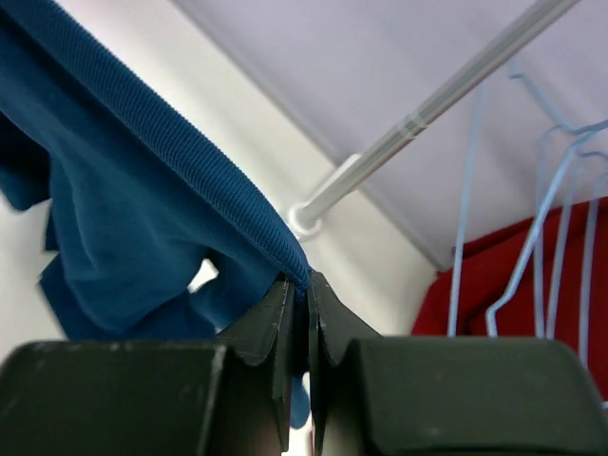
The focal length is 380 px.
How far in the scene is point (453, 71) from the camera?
48.8cm

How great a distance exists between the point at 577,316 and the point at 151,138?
1.570 feet

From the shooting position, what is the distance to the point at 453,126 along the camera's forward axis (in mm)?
528

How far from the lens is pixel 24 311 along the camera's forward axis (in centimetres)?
38.5

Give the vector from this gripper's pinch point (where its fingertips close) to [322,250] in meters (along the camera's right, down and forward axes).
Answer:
(0.034, 0.016, 0.432)

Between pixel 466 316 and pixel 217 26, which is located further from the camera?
pixel 217 26

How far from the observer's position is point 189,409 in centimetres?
3.5

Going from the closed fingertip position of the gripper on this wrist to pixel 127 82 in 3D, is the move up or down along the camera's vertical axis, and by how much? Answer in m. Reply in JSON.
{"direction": "up", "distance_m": 0.066}

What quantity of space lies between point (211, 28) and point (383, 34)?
0.329 metres

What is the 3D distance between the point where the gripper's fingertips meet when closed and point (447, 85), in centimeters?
26.0

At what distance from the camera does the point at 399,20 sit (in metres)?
0.486

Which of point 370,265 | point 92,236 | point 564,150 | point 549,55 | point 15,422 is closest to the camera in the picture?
point 15,422

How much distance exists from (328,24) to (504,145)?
1.001ft

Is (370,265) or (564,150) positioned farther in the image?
(370,265)

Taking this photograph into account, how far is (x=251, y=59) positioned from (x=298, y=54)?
0.105 m

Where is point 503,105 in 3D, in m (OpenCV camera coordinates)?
(0.259, -0.155, 0.475)

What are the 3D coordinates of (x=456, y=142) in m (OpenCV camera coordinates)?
(0.226, -0.121, 0.540)

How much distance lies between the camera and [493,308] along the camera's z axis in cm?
51.3

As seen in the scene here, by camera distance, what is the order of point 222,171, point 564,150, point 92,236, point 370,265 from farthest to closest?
point 370,265 > point 564,150 > point 92,236 > point 222,171

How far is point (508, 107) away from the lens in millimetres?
472

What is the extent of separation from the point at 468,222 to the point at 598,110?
23.3 centimetres

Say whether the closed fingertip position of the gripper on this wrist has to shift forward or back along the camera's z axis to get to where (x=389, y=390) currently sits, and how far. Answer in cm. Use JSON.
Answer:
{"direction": "back", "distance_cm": 11.5}

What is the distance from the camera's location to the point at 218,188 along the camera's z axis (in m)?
0.122

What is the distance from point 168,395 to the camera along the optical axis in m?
0.034

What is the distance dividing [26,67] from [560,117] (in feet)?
1.722

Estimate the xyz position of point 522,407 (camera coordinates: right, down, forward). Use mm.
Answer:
(18, 14, 29)

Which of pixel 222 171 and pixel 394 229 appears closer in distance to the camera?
pixel 222 171
